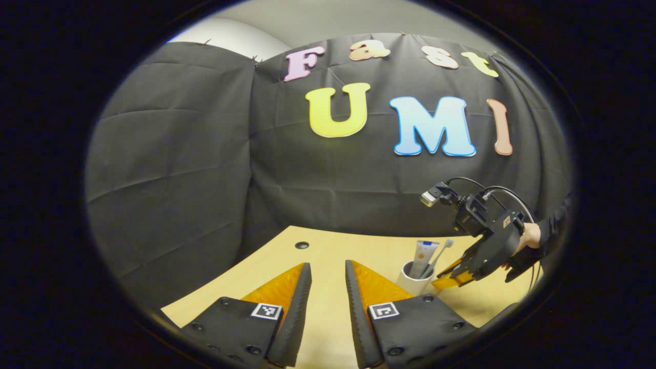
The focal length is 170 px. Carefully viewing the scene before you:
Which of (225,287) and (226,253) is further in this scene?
(226,253)

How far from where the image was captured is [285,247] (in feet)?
2.19

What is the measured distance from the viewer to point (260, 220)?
3.570ft

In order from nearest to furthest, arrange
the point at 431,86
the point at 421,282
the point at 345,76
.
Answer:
the point at 421,282
the point at 431,86
the point at 345,76

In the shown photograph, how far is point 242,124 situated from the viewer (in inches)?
37.90

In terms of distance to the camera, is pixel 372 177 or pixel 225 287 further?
pixel 372 177

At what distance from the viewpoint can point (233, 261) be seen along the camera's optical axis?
3.001ft

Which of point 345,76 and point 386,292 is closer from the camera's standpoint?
point 386,292

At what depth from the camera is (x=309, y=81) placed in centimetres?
80.9

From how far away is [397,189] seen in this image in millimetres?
756

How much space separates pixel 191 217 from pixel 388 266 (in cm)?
101.4

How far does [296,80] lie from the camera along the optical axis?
0.83 metres

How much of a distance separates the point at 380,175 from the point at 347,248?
42.5 centimetres

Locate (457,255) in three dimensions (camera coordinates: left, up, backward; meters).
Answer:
(-0.549, -0.320, -0.476)

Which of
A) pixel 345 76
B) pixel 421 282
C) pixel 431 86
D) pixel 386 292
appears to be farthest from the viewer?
pixel 345 76

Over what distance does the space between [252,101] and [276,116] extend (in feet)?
1.08

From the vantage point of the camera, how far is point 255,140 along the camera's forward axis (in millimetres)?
995

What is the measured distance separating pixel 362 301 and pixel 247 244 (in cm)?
120.7

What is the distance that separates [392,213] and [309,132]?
2.200 feet

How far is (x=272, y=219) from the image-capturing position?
3.438ft

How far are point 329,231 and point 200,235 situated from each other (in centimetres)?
77.5

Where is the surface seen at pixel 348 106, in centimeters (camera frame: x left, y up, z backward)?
(-10.8, 50.4, -76.5)

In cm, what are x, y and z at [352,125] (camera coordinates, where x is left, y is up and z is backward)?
(-12.8, 37.5, -77.5)
